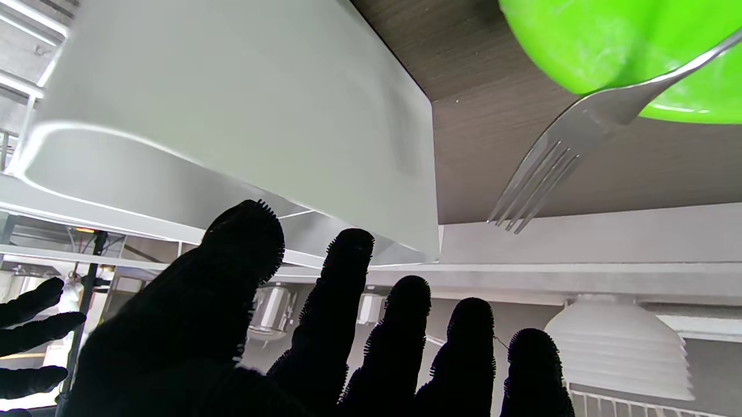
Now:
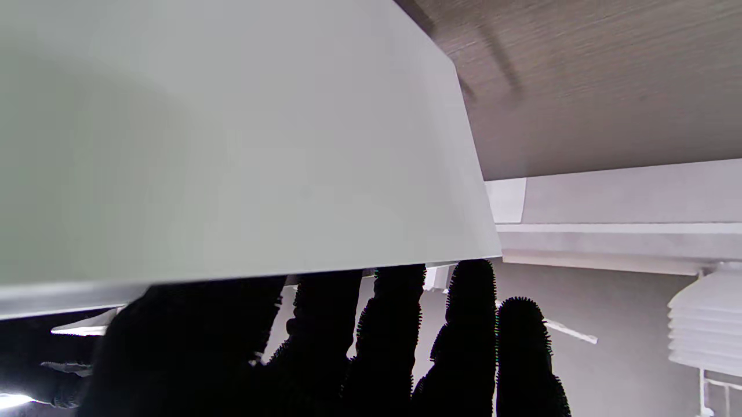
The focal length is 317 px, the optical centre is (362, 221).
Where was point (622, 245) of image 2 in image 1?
[512, 281]
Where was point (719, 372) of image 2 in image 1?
[579, 384]
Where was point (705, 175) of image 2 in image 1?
[567, 226]
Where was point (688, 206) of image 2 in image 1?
[556, 250]
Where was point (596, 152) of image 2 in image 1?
[486, 206]
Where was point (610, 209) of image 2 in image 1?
[504, 252]
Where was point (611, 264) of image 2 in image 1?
[504, 297]
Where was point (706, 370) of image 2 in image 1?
[571, 384]
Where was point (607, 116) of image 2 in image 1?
[480, 180]
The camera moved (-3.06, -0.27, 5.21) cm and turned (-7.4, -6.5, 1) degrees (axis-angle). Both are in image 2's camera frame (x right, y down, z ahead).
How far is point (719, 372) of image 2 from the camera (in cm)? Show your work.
Match in image 1: (579, 384)
Lens distortion: too large to triangulate
Depth by eye ≈ 22.9 cm
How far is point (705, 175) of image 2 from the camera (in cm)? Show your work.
Match in image 1: (567, 226)
Lens distortion: too large to triangulate
Depth by eye ≈ 27.0 cm
